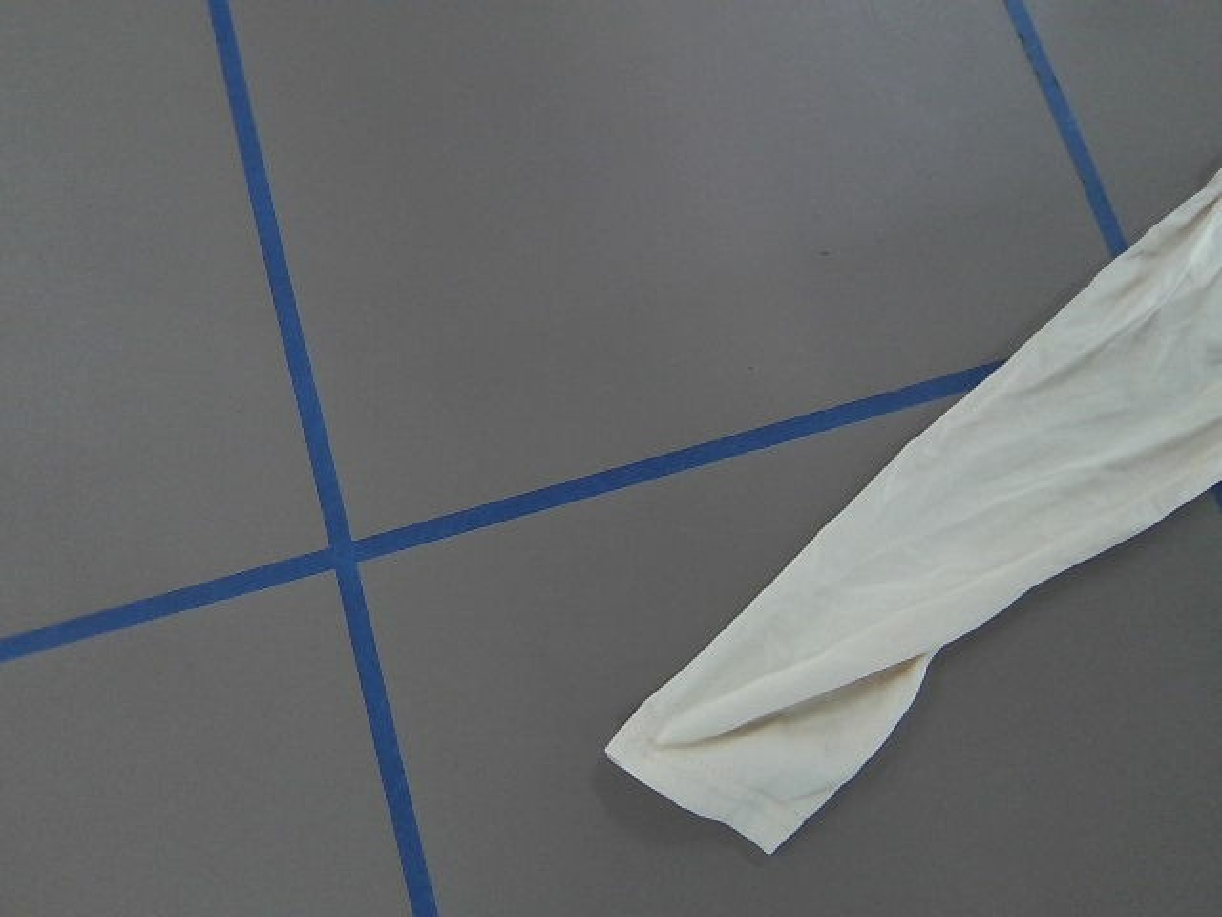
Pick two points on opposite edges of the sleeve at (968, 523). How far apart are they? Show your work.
Physical span ~ 8.0 cm
Edges: (903, 451), (1027, 589)
Span in the image = sqrt((1027 - 903)**2 + (589 - 451)**2) = 186 px
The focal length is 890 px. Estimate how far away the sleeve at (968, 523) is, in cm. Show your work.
Distance from the camera = focal length * physical span / span in the image = 890 * 8.0 / 186 = 38.3 cm
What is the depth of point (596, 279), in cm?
42.7
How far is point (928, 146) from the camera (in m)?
0.447
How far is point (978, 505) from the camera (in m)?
0.407
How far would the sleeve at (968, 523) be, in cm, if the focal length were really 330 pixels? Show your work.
Distance from the camera = focal length * physical span / span in the image = 330 * 8.0 / 186 = 14.2 cm
